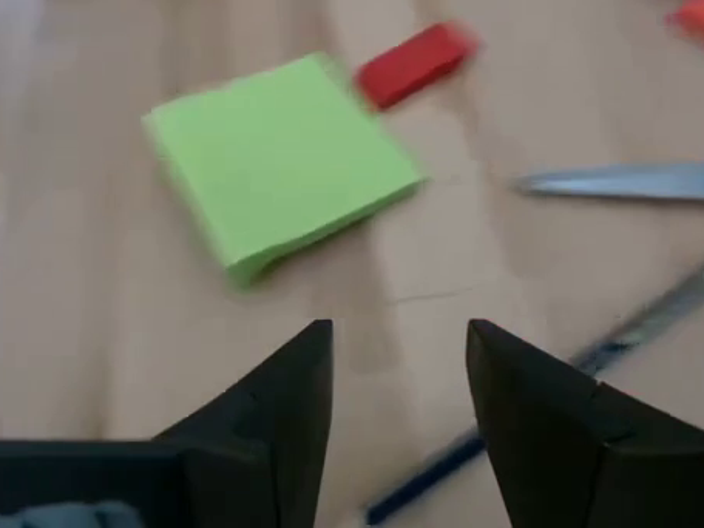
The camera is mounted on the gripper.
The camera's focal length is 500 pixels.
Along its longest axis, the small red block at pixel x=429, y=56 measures 5.0 cm.
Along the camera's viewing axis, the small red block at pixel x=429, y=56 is 20.2 cm out.
